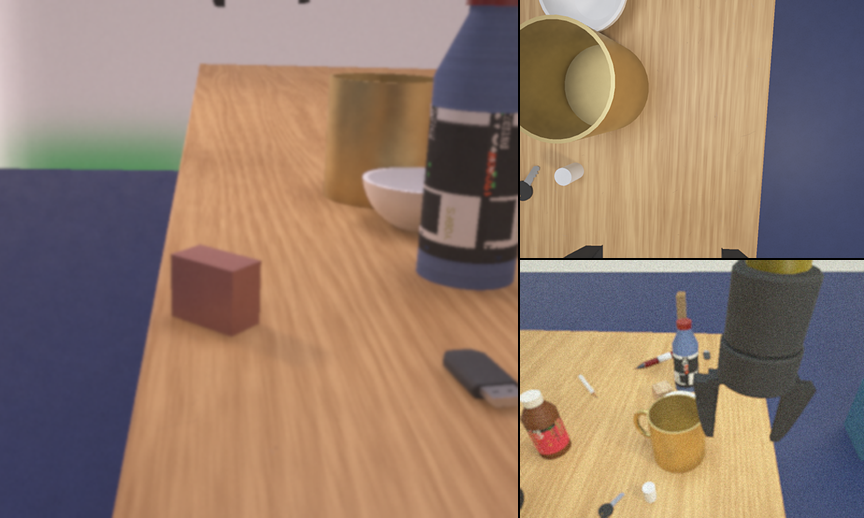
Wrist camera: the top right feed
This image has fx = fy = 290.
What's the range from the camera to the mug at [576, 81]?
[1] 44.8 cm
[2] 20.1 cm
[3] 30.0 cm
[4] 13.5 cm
3
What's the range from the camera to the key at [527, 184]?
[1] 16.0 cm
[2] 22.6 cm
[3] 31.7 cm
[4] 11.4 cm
3
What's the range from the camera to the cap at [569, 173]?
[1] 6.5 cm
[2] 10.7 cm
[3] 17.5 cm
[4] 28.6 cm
4
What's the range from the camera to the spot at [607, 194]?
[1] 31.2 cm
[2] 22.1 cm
1
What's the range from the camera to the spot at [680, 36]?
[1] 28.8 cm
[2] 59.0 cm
1
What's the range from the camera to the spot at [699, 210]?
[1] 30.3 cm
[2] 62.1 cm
1
